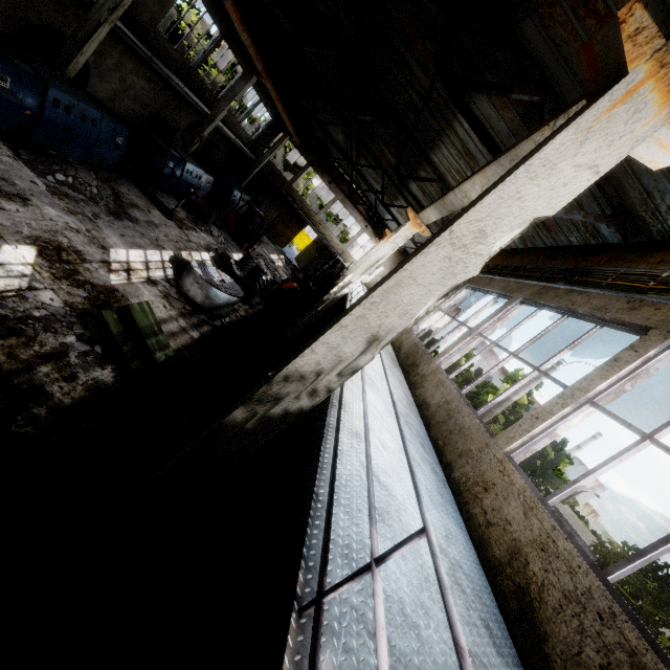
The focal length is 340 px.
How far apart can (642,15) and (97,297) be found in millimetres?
9673

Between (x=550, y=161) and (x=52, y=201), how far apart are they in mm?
11559

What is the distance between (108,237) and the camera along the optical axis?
33.0 ft

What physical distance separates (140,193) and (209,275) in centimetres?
645

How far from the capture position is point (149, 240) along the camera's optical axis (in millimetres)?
12086

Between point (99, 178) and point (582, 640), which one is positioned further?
point (99, 178)

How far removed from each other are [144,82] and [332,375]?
23.1m

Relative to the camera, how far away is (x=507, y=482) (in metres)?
4.28

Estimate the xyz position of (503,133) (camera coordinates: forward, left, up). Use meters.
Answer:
(7.80, -3.91, 4.70)

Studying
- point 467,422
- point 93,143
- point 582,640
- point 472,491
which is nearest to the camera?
point 582,640

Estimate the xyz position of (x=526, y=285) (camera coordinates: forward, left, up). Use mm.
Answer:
(8555, -4879, 1270)

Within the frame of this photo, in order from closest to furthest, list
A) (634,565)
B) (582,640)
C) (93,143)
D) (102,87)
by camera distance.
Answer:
1. (582,640)
2. (634,565)
3. (93,143)
4. (102,87)

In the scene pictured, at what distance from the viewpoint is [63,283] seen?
7.38 meters

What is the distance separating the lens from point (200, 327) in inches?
424

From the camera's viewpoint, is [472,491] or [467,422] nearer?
[472,491]

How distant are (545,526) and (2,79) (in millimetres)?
14352

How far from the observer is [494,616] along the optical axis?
3018mm

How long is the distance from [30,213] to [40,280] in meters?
2.46

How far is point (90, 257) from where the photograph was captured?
28.7 feet

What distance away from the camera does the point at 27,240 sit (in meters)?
7.39

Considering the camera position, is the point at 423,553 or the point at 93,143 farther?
the point at 93,143

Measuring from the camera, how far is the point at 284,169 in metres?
35.3

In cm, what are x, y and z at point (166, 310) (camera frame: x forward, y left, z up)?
(992, 498, 73)
